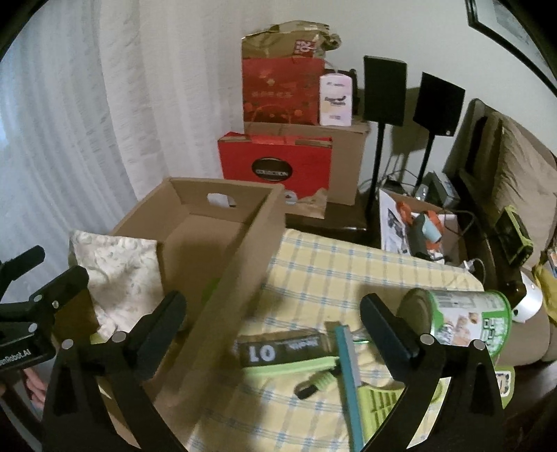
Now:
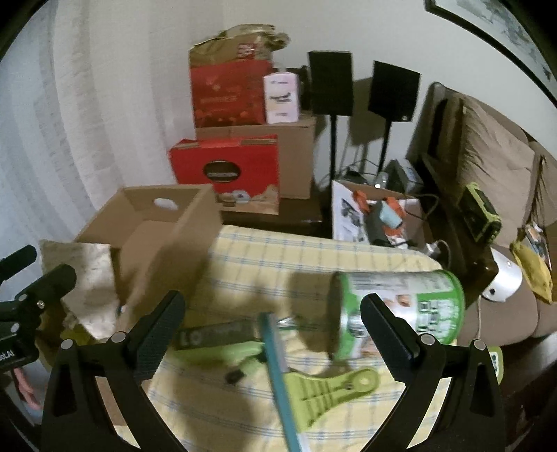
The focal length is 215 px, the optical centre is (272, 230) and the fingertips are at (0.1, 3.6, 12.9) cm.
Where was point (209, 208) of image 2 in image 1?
[279, 210]
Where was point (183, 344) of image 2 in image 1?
[253, 360]
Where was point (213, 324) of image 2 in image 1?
[285, 339]
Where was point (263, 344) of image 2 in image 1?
[337, 358]
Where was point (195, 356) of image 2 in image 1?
[266, 373]
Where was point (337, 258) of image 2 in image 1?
[399, 272]
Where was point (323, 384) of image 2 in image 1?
[390, 396]
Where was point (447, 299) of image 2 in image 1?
[501, 318]
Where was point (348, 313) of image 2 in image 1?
[436, 329]
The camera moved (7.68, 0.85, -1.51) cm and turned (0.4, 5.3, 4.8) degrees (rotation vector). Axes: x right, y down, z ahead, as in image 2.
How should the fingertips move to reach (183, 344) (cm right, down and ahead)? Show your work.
Same point in image 1: (253, 360)
Lens distortion: too large to triangulate
Depth: about 21.1 cm
Right of the camera: about -10.5 cm
Down from the camera: about 13.4 cm
Offset = (right, down, depth) - fingertips = (-10.5, 13.4, 21.1) - (0.1, 3.6, 12.9) = (-10.6, 9.8, 8.2) cm
Is that point where the fingertips would close? no
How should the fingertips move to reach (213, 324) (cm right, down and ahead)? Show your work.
Same point in image 1: (285, 339)
Lens distortion: too large to triangulate
Depth: about 23.5 cm
Right of the camera: about -7.2 cm
Down from the camera: about 11.4 cm
Offset = (right, down, depth) - fingertips = (-7.2, 11.4, 23.5) - (0.1, 3.6, 12.9) = (-7.3, 7.8, 10.6) cm
Is that point where the fingertips would close? no
